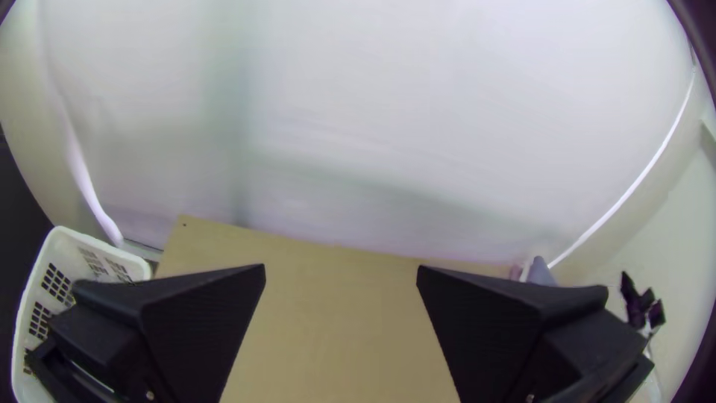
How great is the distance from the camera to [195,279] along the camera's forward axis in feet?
0.218

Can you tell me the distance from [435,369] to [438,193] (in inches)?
15.83

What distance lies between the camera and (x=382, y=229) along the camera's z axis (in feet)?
2.217

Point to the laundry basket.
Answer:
(70,251)

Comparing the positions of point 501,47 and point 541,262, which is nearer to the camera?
point 501,47

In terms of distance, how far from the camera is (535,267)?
24.26 inches

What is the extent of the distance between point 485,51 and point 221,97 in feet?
1.497

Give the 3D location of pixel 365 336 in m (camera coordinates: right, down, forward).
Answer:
(0.050, 0.259, 0.467)

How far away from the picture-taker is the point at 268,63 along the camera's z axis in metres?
0.352

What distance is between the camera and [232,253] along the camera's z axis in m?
0.506

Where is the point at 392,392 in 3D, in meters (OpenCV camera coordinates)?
(0.102, 0.361, 0.396)

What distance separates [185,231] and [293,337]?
328 millimetres

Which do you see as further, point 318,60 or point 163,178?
point 163,178

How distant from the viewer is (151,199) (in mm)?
568

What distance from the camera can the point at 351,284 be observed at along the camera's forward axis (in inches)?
21.16

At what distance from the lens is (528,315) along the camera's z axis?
0.045 m

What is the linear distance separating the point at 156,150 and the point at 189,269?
0.888ft
